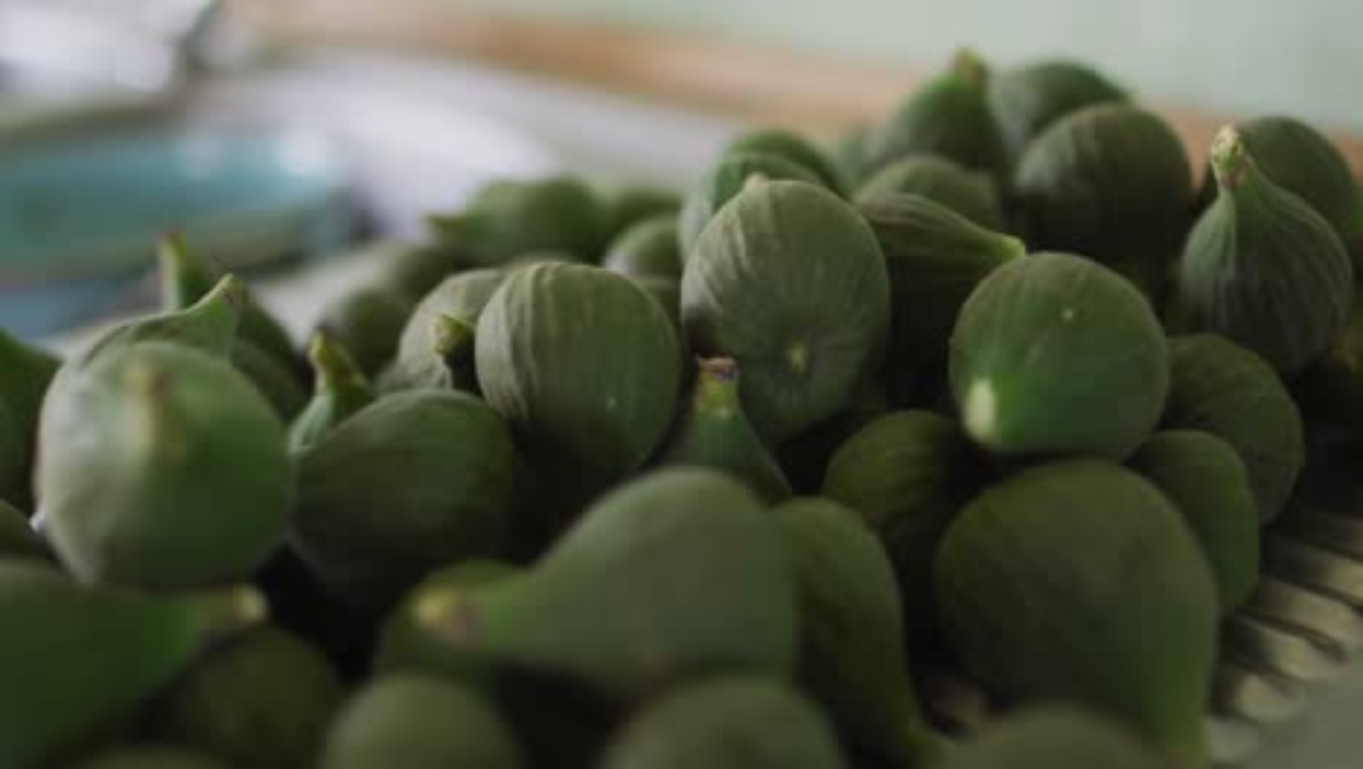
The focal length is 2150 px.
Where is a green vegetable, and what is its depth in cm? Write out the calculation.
Location: (639, 592)
Opposite edges: (432, 633), (784, 563)
Size in pixels = sqrt((784 - 432)^2 + (633 - 563)^2) = 359 px
Real size ≈ 6.2 cm
Distance = focal length * real size / size in pixels = 2150 * 6.2 / 359 = 37.1 cm
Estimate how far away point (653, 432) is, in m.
0.451
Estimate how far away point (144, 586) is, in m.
0.391
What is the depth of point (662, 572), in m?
0.369
